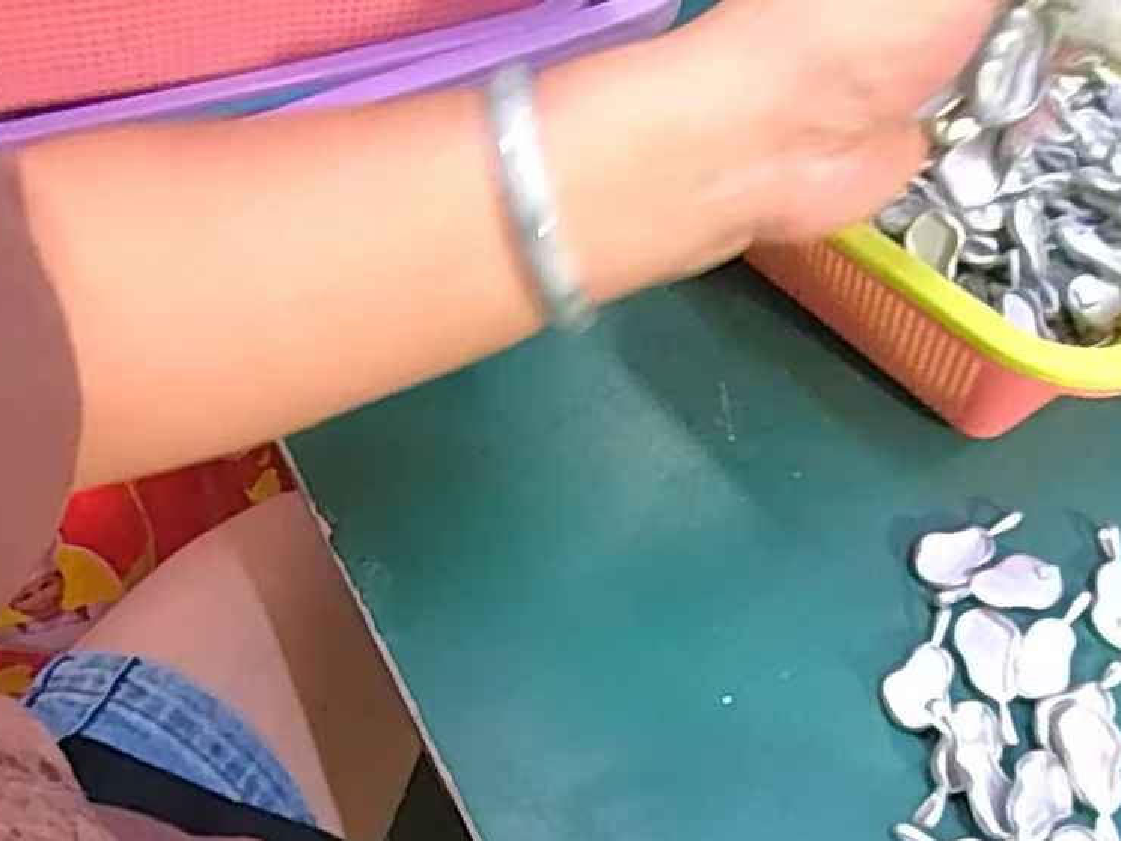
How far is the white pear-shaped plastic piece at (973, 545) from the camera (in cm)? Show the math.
Opposite edges: (912, 548), (1020, 522)
Physical size ~ 3.7 cm
Size in pixels = sqrt((1020 - 912)**2 + (548 - 522)**2) = 111 px
Focal length ~ 1020 px
Depth = focal length * physical size / size in pixels = 1020 * 3.7 / 111 = 34.0 cm
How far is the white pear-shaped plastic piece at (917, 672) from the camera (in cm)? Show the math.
Opposite edges: (950, 613), (881, 696)
Physical size ~ 3.3 cm
Size in pixels = sqrt((950 - 881)**2 + (696 - 613)**2) = 108 px
Depth = focal length * physical size / size in pixels = 1020 * 3.3 / 108 = 31.2 cm
